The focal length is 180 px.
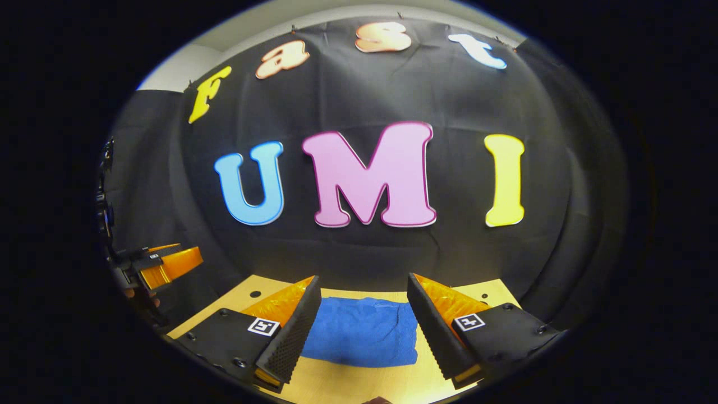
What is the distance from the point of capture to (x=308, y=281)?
0.435ft

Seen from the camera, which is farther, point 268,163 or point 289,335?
point 268,163

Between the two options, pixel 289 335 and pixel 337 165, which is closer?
pixel 289 335

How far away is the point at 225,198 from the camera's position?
21.51 inches

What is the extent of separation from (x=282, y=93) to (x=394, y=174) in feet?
1.56

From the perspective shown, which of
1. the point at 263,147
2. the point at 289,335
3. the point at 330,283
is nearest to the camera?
the point at 289,335

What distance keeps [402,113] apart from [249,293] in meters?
0.93

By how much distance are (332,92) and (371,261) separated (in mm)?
588

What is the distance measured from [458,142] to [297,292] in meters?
0.50

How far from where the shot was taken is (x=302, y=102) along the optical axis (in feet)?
1.46

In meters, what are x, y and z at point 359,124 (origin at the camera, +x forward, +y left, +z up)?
(0.432, 0.002, 0.247)

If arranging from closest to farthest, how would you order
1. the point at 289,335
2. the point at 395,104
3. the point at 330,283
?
the point at 289,335 < the point at 395,104 < the point at 330,283

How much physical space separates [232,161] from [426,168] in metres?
0.63

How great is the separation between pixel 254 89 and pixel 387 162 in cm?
56.3

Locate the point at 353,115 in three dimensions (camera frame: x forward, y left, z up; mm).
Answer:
(429, 17, 276)

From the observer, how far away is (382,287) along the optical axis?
558 millimetres

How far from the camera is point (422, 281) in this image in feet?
0.41

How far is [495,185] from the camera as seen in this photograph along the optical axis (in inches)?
16.13

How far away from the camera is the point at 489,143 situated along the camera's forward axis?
0.39 metres

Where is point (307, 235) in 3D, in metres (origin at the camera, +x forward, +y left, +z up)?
(0.542, 0.164, -0.103)

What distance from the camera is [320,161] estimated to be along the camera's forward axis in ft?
1.53

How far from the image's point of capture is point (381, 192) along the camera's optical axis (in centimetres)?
45.6
